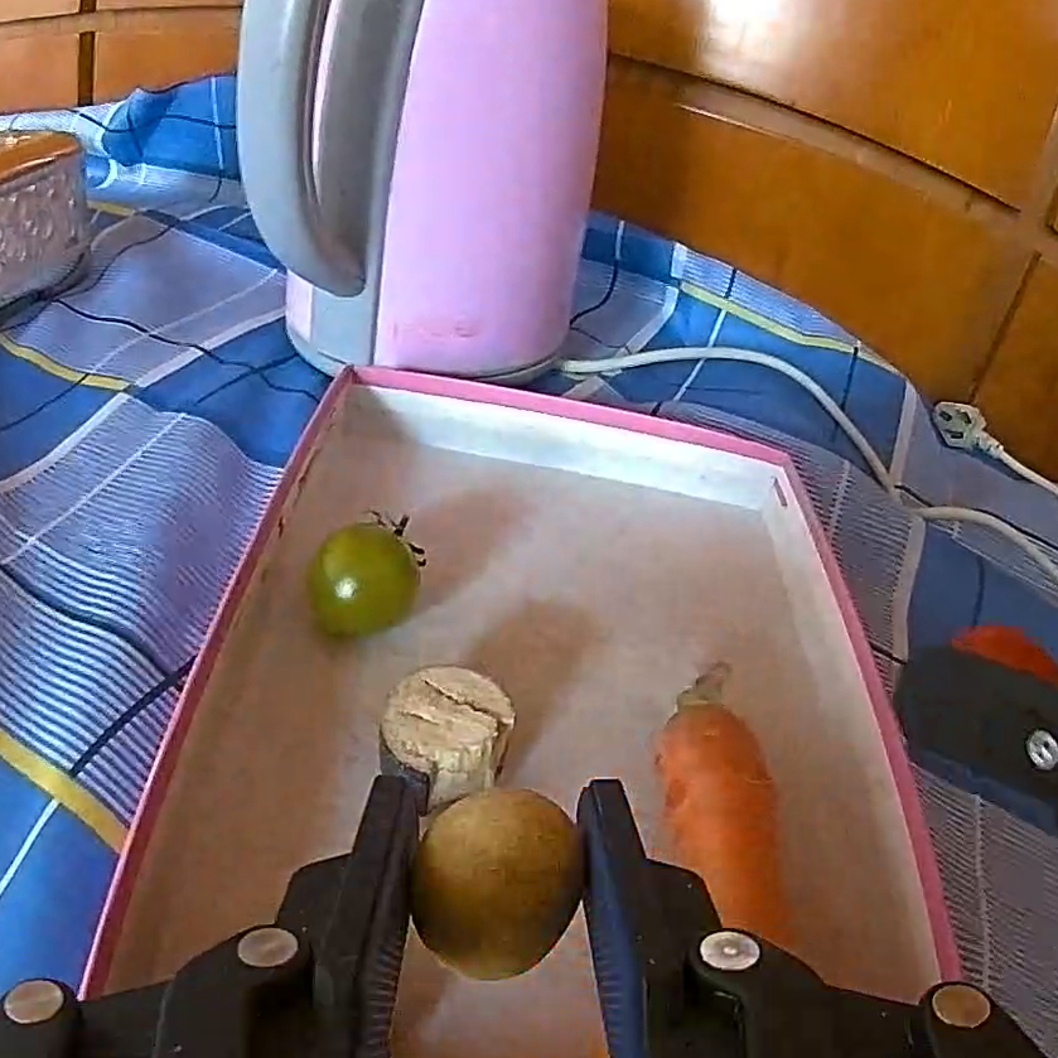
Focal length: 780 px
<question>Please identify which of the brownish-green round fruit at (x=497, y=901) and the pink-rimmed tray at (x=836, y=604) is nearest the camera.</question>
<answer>the brownish-green round fruit</answer>
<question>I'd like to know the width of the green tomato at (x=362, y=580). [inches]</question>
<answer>1.4 in</answer>
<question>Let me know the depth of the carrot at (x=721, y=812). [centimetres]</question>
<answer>17.4 cm</answer>
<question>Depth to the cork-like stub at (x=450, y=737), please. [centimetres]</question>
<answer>18.0 cm</answer>
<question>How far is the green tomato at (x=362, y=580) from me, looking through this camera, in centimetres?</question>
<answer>21.1 cm</answer>
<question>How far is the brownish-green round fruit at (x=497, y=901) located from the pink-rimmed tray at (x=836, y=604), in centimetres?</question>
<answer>18.6 cm</answer>
